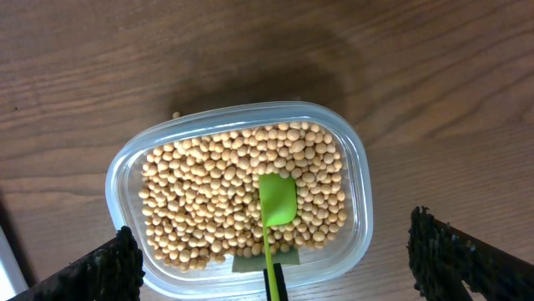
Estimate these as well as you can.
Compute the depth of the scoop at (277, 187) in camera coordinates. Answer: Around 17.5 cm.
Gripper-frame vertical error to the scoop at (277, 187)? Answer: Down by 2.4 cm.
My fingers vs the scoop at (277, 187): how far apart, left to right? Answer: Right by 0.8 cm.
